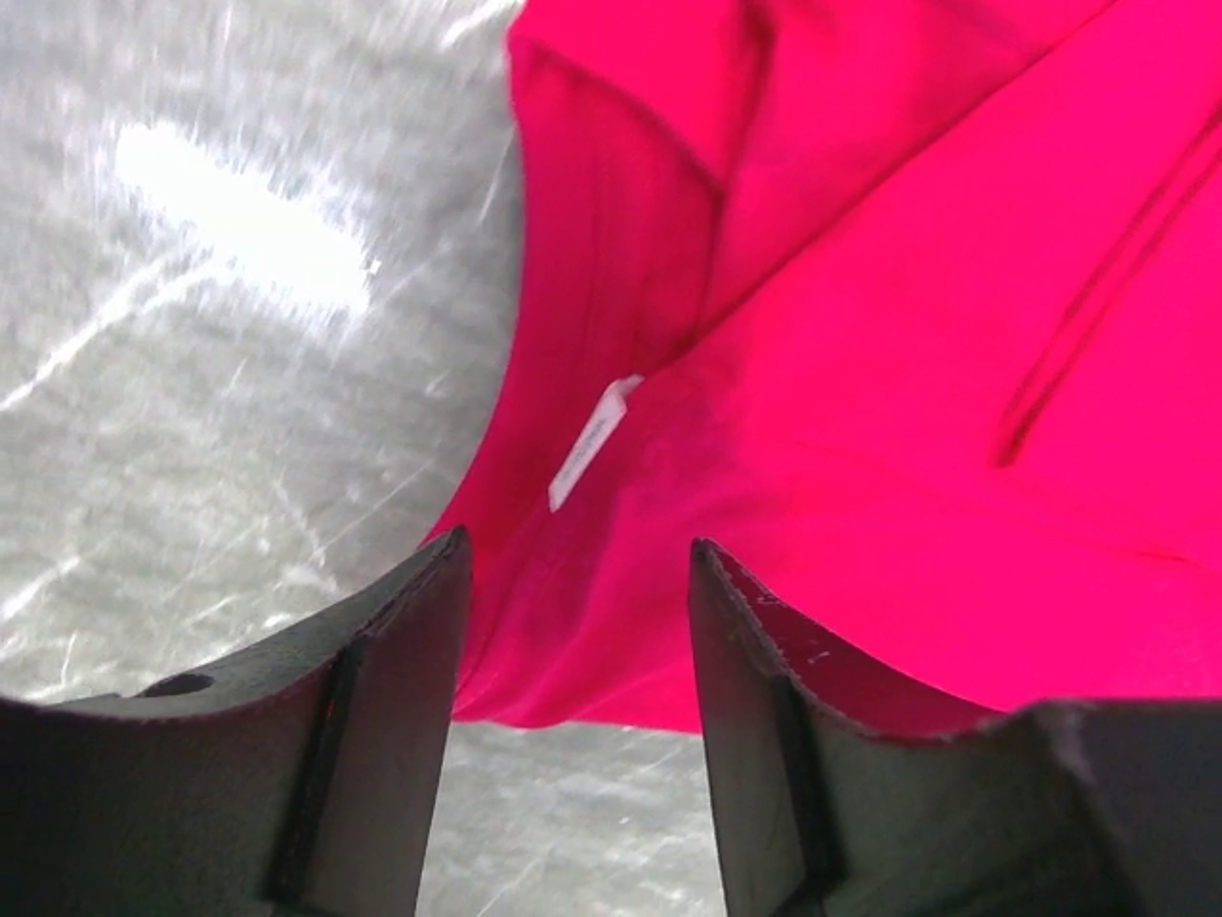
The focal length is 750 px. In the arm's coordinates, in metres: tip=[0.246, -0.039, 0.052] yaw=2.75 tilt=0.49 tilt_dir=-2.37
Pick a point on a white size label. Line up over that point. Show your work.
White size label: pixel (613, 405)
Where the gripper would land: (556, 479)
Offset right in the picture ≈ 0.014 m
Offset up in the picture ≈ 0.018 m
Picture right, in the arm's axes = (cos(yaw), sin(yaw)) = (cos(2.75), sin(2.75)) = (-0.924, 0.382)
Picture up, in the arm's axes = (-sin(yaw), cos(yaw)) = (-0.382, -0.924)
Move = offset right · picture right + offset up · picture up = 0.014 · (-0.924, 0.382) + 0.018 · (-0.382, -0.924) = (-0.020, -0.011) m
New position = tip + move = (0.246, -0.039) + (-0.020, -0.011) = (0.226, -0.050) m
Distance to move = √((-0.020)² + (-0.011)²) = 0.023 m
Lined up already (within 0.02 m)? 0.023 ≥ 0.02, so no
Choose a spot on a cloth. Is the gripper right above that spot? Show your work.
Cloth: pixel (892, 247)
Where the gripper would land: (556, 479)
Offset right in the picture ≈ 0.074 m
Offset up in the picture ≈ 0.053 m
Picture right, in the arm's axes = (cos(yaw), sin(yaw)) = (cos(2.75), sin(2.75)) = (-0.924, 0.382)
Picture up, in the arm's axes = (-sin(yaw), cos(yaw)) = (-0.382, -0.924)
Move = offset right · picture right + offset up · picture up = 0.074 · (-0.924, 0.382) + 0.053 · (-0.382, -0.924) = (-0.089, -0.021) m
New position = tip + move = (0.246, -0.039) + (-0.089, -0.021) = (0.157, -0.060) m
Distance to move = √((-0.089)² + (-0.021)²) = 0.091 m
Lined up (within 0.02 m)? 0.091 ≥ 0.02, so no
